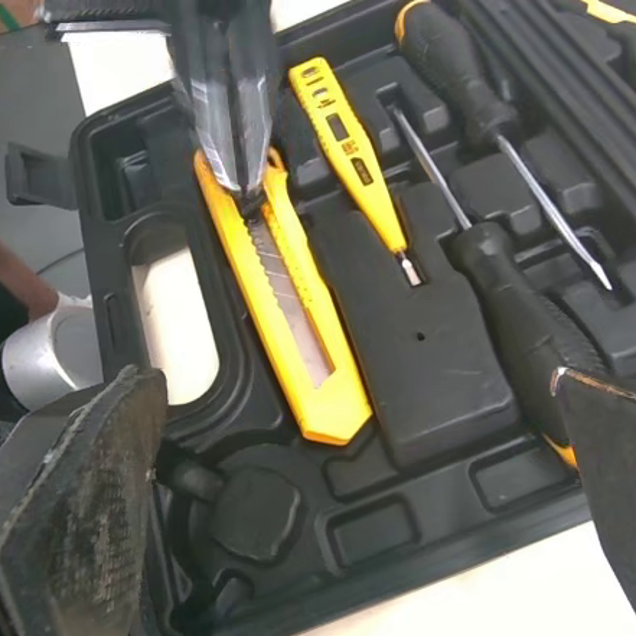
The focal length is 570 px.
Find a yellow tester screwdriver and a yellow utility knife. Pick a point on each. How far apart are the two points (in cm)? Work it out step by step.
Yellow tester screwdriver: at (342, 136), depth ≈ 22.2 cm
Yellow utility knife: at (268, 253), depth ≈ 20.5 cm
Difference across the image ≈ 5.6 cm
Depth difference = 22.2 - 20.5 = 1.7 cm
Distance = sqrt(difference across the image^2 + depth difference^2) = sqrt(5.6^2 + 1.7^2) = 5.9 cm
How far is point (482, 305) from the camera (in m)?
0.180
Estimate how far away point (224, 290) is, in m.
0.201
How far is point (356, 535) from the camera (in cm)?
16.3
